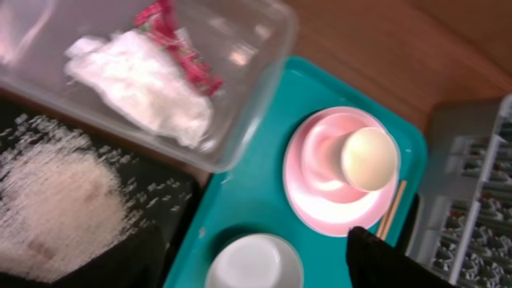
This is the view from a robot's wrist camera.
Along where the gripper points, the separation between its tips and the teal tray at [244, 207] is 21 cm.
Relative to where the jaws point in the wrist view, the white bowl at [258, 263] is 23 cm down.
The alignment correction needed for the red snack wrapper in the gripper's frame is 12 cm to the left and 7 cm up.
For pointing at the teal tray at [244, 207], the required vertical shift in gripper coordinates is down.
